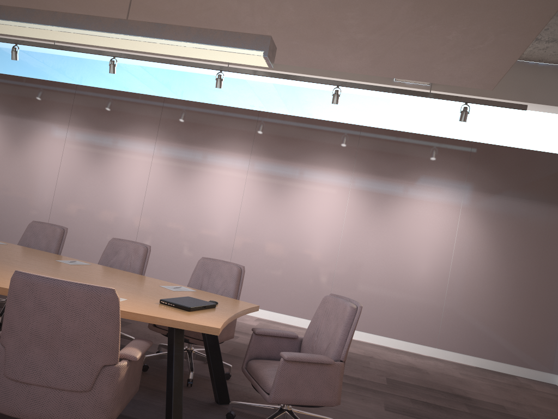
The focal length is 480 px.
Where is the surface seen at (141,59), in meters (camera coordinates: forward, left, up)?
(6.33, 1.79, 1.96)

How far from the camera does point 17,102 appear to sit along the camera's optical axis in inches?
318

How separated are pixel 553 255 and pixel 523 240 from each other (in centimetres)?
42

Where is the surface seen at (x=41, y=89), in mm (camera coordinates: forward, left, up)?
(8016, 3936, 1984)

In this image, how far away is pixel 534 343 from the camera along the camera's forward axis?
6.44 meters

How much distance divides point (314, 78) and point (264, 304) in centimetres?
329

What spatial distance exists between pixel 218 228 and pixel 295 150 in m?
1.65

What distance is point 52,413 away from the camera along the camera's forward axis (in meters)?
2.08

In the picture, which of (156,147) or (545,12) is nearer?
(545,12)

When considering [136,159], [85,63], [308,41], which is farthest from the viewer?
[85,63]

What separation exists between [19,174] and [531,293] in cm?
799

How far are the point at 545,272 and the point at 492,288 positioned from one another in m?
0.70

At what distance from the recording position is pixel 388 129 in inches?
275

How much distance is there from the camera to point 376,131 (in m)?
7.01

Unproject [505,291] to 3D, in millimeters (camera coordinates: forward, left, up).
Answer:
(6548, -3068, -1111)

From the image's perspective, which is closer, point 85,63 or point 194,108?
point 194,108

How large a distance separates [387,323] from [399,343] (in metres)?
0.31

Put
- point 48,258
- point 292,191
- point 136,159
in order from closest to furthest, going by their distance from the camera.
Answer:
1. point 48,258
2. point 292,191
3. point 136,159

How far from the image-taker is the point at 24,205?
792 cm

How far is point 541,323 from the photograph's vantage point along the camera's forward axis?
6440 mm

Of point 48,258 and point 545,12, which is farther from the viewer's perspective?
point 48,258

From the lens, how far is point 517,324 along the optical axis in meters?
6.49

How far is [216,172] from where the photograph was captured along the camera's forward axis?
7.39 m
